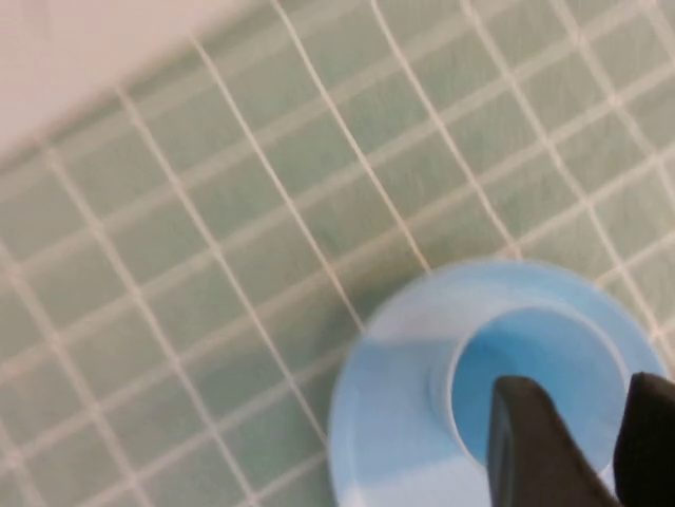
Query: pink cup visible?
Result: no
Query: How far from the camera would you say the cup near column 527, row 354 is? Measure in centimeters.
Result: 34.5
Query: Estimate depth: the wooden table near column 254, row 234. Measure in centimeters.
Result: not visible
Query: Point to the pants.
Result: pants not found
